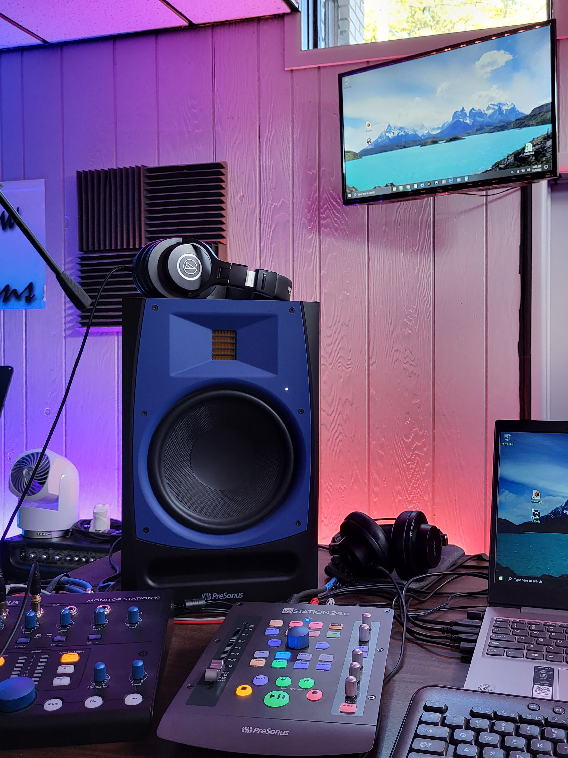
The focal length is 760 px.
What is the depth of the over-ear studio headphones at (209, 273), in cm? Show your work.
Edges: (132, 278), (291, 281)
Real size ≈ 22.5 cm
Size in pixels = sqrt((291 - 132)^2 + (281 - 278)^2) = 159 px
Depth = focal length * real size / size in pixels = 760 * 22.5 / 159 = 107.5 cm
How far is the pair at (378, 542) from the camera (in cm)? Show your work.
Edges: (329, 546), (446, 543)
Real size ≈ 17.6 cm
Size in pixels = sqrt((446 - 329)^2 + (546 - 543)^2) = 117 px
Depth = focal length * real size / size in pixels = 760 * 17.6 / 117 = 114.3 cm
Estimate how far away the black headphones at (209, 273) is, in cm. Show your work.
Edges: (132, 279), (291, 282)
Real size ≈ 22.4 cm
Size in pixels = sqrt((291 - 132)^2 + (282 - 279)^2) = 159 px
Depth = focal length * real size / size in pixels = 760 * 22.4 / 159 = 107.1 cm
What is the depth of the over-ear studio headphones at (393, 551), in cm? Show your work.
Edges: (329, 546), (446, 544)
Real size ≈ 17.5 cm
Size in pixels = sqrt((446 - 329)^2 + (546 - 544)^2) = 117 px
Depth = focal length * real size / size in pixels = 760 * 17.5 / 117 = 113.7 cm
